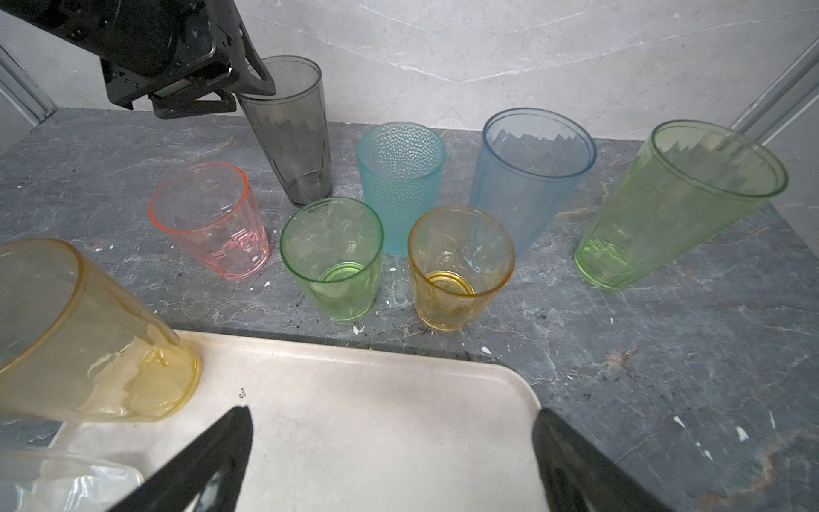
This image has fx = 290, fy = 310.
Let me know the depth of the tray at (379, 431).
A. 173.8cm
B. 45.6cm
C. 23.4cm
D. 89.0cm
C
How much space is there between your fingertips and the tall green tumbler at (692, 185)?
A. 50.5cm
B. 210.0cm
C. 103.0cm
D. 24.7cm
D
is the tray at (379, 431) left of the jaws
A. No
B. Yes
B
how far forward must the claw go to be level with the pale blue tumbler at (402, 153)
A. 6.9cm
B. 3.8cm
C. 23.3cm
D. 12.7cm
C
How far to the side of the end effector does the pale blue tumbler at (402, 153) lie?
Right by 0.5cm
How far above or below the gripper's pointing line does the tray at (379, 431) sit in the in-hand camera?
A. up by 13.5cm
B. down by 13.5cm
B
